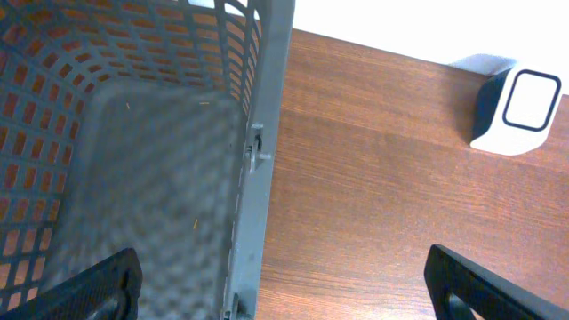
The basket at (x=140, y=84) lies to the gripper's left.
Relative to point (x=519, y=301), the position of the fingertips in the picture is higher.
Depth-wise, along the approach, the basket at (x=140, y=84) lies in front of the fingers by 14.8 in.
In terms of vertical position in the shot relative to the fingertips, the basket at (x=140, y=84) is further up.
